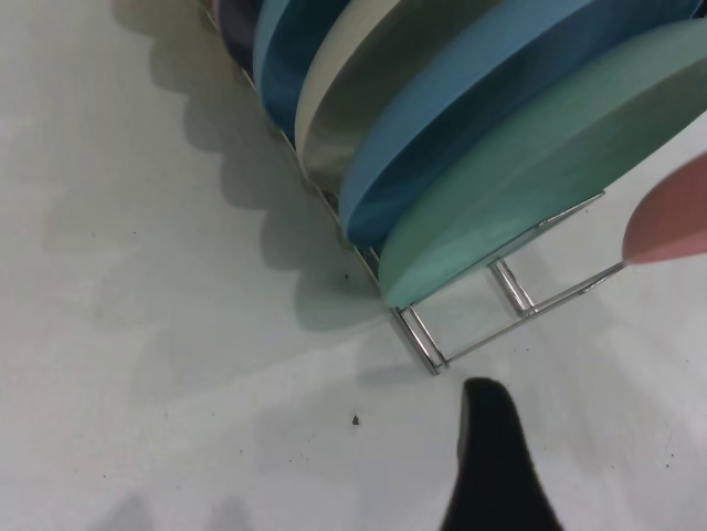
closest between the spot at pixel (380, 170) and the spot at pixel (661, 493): The spot at pixel (380, 170).
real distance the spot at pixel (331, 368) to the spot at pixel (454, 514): 26.3 cm.
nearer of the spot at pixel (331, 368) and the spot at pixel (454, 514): The spot at pixel (454, 514).
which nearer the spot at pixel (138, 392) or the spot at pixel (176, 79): The spot at pixel (138, 392).
